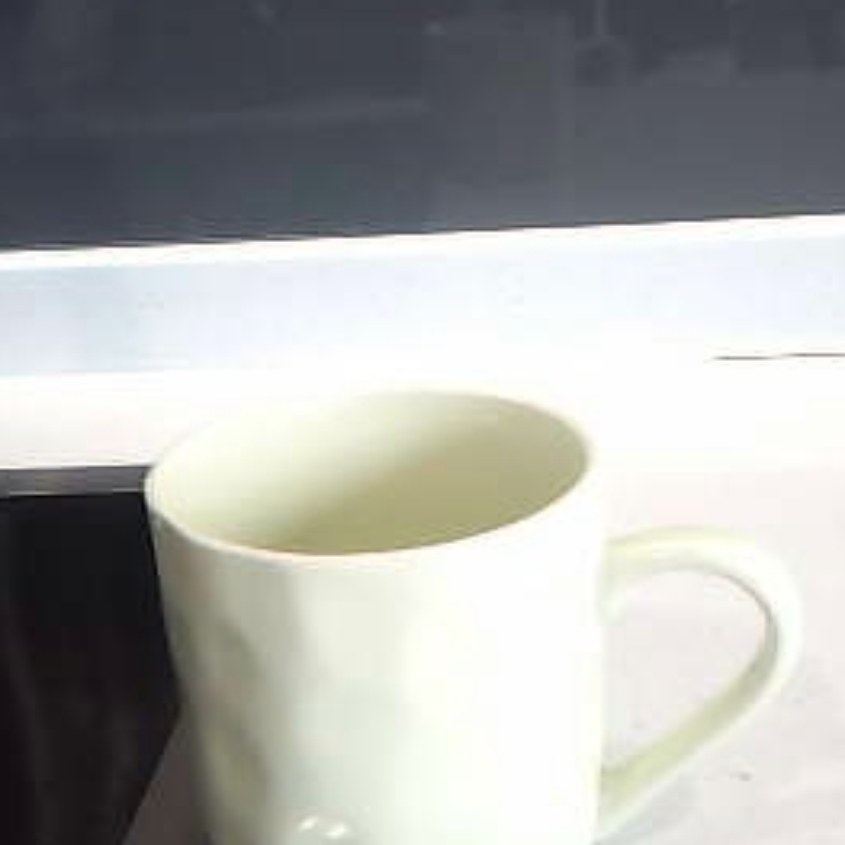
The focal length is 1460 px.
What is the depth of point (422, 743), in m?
0.260
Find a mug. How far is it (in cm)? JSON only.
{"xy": [393, 579], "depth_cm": 24.6}
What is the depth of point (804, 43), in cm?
58.9
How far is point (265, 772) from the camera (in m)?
0.270
